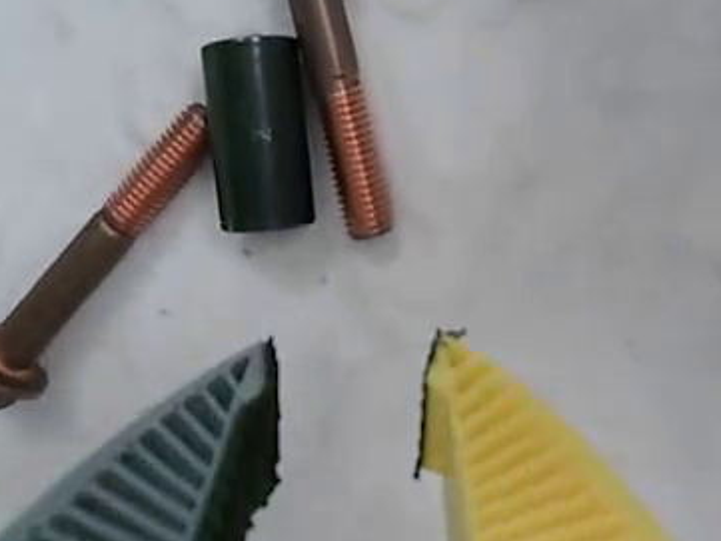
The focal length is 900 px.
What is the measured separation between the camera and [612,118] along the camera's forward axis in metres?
0.156

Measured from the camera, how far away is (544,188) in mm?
161

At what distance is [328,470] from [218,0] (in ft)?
0.307

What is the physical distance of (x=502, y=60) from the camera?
0.158 meters

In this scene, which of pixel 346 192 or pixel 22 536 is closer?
pixel 22 536

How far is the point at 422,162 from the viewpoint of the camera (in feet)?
0.541

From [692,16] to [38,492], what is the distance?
16.1cm

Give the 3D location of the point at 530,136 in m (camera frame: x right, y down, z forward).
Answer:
(0.030, -0.024, 0.160)

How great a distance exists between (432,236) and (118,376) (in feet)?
0.238

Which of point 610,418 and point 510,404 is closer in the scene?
point 510,404

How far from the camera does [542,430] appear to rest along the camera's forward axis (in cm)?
10.8

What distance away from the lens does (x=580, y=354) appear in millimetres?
164

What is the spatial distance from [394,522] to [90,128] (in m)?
0.098

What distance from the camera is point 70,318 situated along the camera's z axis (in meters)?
0.184

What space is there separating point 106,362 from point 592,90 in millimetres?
110

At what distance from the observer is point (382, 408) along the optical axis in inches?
6.89

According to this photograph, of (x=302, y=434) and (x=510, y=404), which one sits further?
(x=302, y=434)

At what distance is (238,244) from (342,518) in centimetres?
5.8

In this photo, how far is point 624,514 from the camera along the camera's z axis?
0.094m

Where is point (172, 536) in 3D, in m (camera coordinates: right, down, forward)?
(-0.019, 0.027, 0.094)

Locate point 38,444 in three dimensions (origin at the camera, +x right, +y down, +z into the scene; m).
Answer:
(-0.069, 0.037, 0.195)
